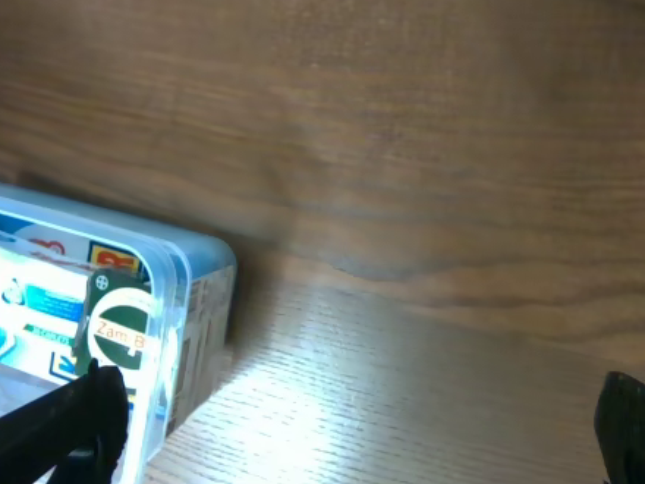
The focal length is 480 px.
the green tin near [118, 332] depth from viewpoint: 28.2 centimeters
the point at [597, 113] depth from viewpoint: 25.1 centimeters
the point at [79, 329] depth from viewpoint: 29.0 centimeters
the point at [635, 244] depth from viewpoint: 25.0 centimeters
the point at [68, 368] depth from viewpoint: 31.9 centimeters
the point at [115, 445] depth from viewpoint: 9.7 centimeters
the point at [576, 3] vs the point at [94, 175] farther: the point at [94, 175]
